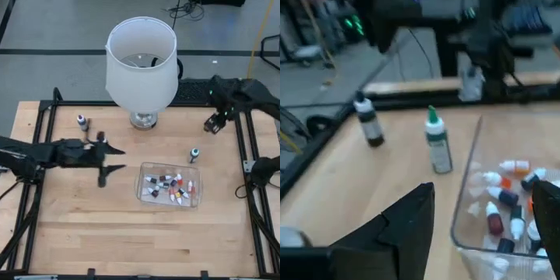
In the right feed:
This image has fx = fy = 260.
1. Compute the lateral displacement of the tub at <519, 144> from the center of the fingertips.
Right: 4.2 inches
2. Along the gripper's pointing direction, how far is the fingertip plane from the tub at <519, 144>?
~14.4 inches
